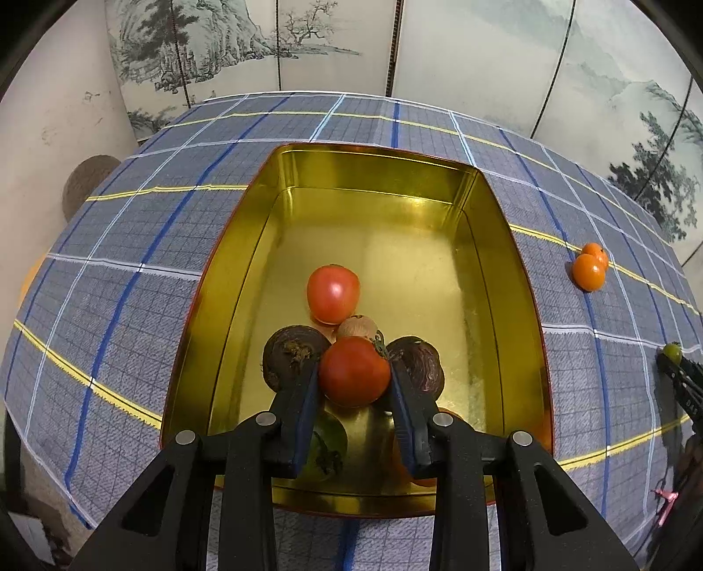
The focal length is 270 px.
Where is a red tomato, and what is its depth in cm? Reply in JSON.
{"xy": [333, 286], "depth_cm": 14.7}
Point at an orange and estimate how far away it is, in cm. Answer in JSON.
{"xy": [582, 264], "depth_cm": 18.5}
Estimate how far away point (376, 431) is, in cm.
13.3
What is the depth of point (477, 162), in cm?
29.7
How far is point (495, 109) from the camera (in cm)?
60.6
